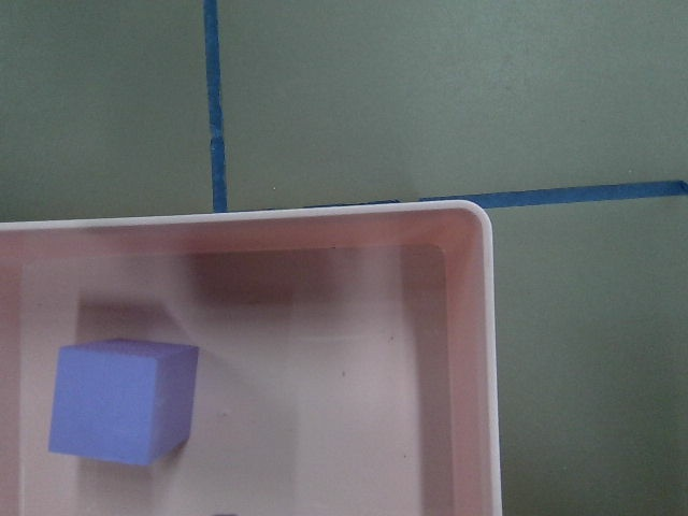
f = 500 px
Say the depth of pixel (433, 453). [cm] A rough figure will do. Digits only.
33
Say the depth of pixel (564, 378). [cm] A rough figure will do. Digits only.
32
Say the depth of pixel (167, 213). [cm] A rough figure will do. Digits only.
36
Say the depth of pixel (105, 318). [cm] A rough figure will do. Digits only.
35
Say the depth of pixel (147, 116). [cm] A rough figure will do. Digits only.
36
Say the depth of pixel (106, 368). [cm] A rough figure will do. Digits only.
29
